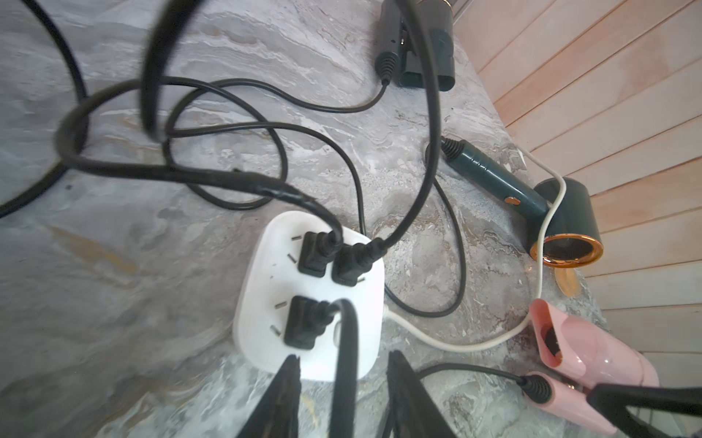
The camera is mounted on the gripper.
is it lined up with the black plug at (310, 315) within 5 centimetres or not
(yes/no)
yes
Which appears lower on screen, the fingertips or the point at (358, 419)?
In the photo, the point at (358, 419) appears lower than the fingertips.
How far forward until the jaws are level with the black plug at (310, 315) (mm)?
Estimated 38 millimetres.
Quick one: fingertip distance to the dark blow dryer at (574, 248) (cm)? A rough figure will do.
Roughly 39 centimetres.
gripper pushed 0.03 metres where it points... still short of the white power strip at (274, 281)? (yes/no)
yes
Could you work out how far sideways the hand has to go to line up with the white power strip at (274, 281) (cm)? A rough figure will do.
Something like 4 centimetres left.
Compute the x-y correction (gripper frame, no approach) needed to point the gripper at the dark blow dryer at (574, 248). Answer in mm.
It's 312 millimetres right and 90 millimetres down in the gripper's frame.
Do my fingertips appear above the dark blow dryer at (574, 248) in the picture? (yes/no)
No.
